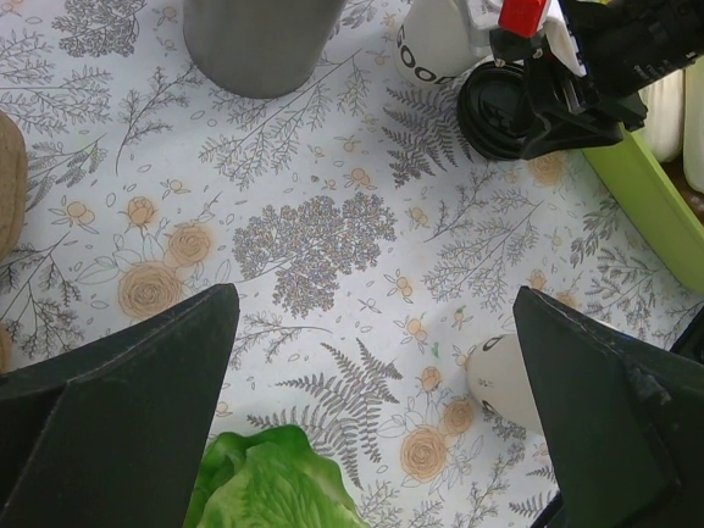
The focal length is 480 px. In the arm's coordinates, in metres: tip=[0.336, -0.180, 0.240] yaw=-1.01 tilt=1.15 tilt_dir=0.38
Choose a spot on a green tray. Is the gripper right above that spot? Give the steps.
Green tray: pixel (627, 167)
Where the gripper would land: (264, 328)
Offset right in the picture ≈ 0.311 m
Offset up in the picture ≈ 0.151 m
Picture right, in the arm's axes = (cos(yaw), sin(yaw)) = (cos(-1.01), sin(-1.01)) = (0.532, -0.847)
Picture up, in the arm's axes = (-sin(yaw), cos(yaw)) = (0.847, 0.532)
Move = offset right · picture right + offset up · picture up = 0.311 · (0.532, -0.847) + 0.151 · (0.847, 0.532) = (0.293, -0.183) m
New position = tip + move = (0.336, -0.180) + (0.293, -0.183) = (0.629, -0.363) m
Length of the move = √(0.293² + (-0.183)²) = 0.345 m
Lined up (within 0.02 m)? 0.345 ≥ 0.02, so no
